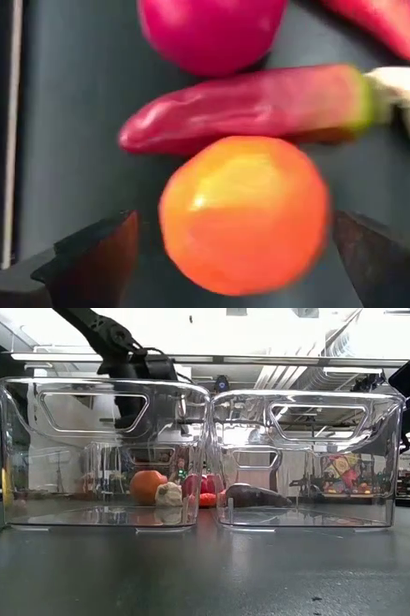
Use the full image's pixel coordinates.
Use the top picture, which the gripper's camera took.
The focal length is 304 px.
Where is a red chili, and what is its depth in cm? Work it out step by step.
Location: (248, 107)
Edges: (119, 130), (361, 90)
Apparent span = √((361 - 119)² + (130 - 90)²) = 245 px
Actual span ≈ 11.7 cm
Depth = focal length · actual span / apparent span = 304 · 11.7 / 245 = 14.5 cm
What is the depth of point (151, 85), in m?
0.18
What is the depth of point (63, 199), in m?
0.20
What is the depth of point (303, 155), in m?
0.12
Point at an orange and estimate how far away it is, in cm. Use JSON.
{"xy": [243, 215], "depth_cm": 10.9}
